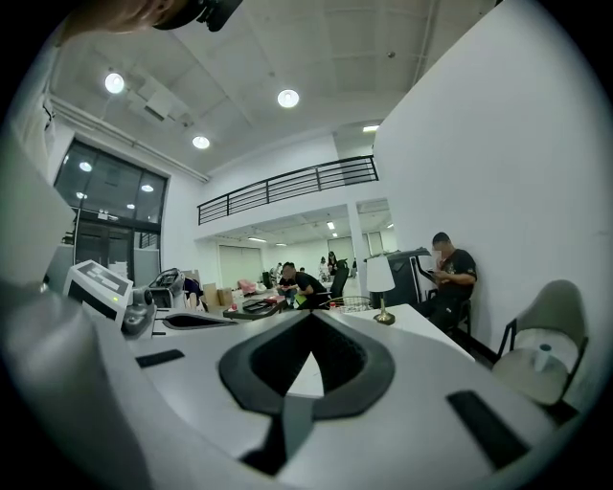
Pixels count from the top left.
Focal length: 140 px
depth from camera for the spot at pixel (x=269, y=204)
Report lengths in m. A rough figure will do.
3.9 m
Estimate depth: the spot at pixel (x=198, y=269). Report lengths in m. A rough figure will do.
4.6 m
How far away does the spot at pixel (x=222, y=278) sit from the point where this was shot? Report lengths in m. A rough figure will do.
5.7 m
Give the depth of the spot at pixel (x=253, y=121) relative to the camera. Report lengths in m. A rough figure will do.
3.7 m
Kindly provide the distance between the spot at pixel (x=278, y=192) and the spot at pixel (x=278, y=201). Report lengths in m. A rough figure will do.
0.4 m
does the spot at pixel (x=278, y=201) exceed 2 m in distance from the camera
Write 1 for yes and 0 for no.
1
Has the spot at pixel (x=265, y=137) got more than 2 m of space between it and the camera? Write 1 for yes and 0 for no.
1
